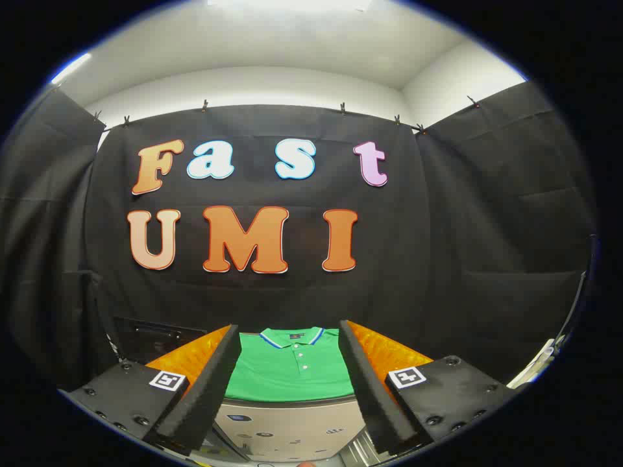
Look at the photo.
Camera distance of the green polo shirt at [291, 373]? Tell me briefly.
Roughly 34.8 cm.
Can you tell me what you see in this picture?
I see my two gripper fingers with orange parts in front of a green collared shirt on a flat surface, with black curtains and large decorative letters behind it.
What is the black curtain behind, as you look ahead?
The black curtain hangs behind the green shirt, with colourful letters on it.
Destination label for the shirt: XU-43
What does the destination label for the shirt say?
The destination label for the shirt says XU-43.
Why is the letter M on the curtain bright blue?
The letter M isn't blue; it's orange.
